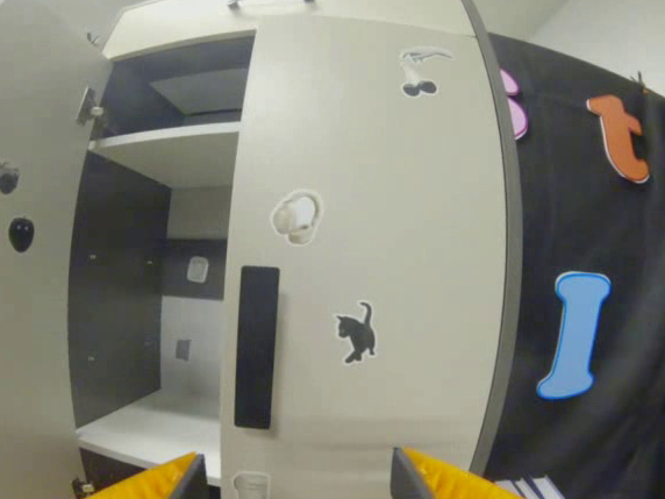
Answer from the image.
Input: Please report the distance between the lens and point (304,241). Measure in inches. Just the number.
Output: 13.4
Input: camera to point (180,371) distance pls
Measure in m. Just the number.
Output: 0.643
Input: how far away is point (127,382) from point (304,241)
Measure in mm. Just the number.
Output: 444
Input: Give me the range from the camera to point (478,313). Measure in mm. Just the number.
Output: 322
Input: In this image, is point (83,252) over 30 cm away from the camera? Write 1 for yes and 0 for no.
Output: 1
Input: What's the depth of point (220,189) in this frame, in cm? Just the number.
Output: 67.0
